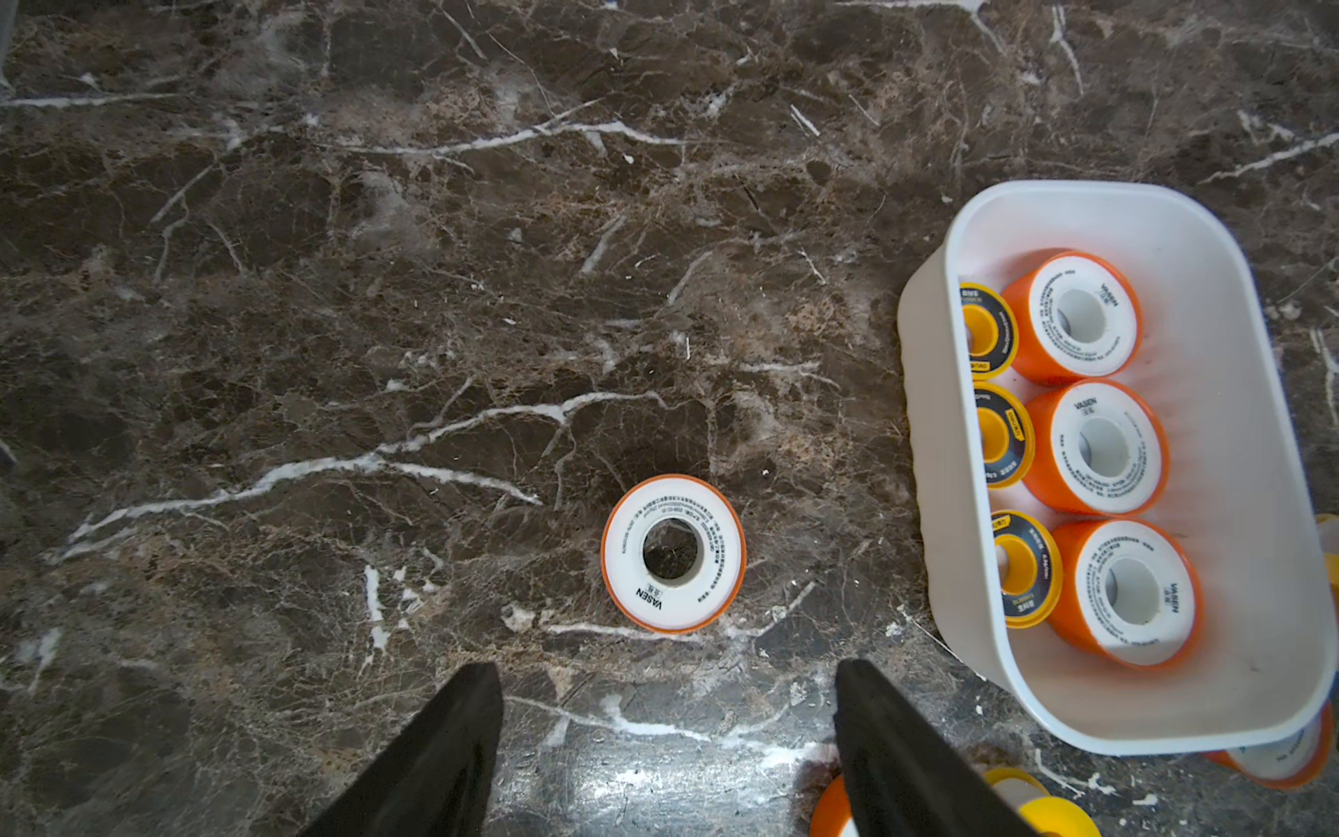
From the image, the width of the white spool near <671, 605> is estimated at 7.1 cm.
Of the sealing tape near <1076, 306> and the white tub, the one nearer the lens is the white tub.
The distance of the sealing tape near <1076, 306> from the white tub near <1151, 719> is about 19.8 cm.
